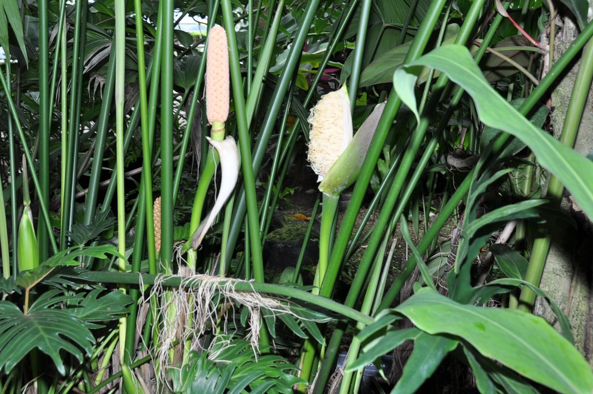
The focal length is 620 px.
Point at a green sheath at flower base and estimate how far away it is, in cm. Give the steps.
Pixel: (26, 231)
Endpoints: (23, 156), (27, 268)
Span in pixels = √((27 − 23)² + (268 − 156)²) = 112 px
True span ≈ 16.5 cm
Distance = focal length × true span / span in pixels = 620 × 16.5 / 112 = 91.3 cm
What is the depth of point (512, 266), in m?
0.870
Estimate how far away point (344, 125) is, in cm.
89.0
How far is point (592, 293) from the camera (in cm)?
83.0
